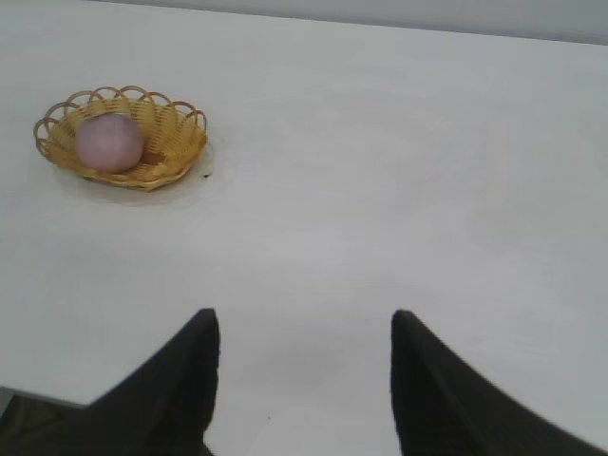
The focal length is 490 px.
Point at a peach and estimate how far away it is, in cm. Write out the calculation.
Pixel: (110, 143)
Opposite edges: (109, 113), (109, 171)
Size in the image = 171 − 113 = 58 px
Actual size ≈ 5.5 cm
Distance = focal length × actual size / size in the image = 490 × 5.5 / 58 = 46.5 cm
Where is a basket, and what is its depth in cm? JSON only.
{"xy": [177, 143], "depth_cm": 48.9}
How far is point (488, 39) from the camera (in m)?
0.630
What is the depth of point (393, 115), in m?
0.533
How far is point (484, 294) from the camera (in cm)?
37.9
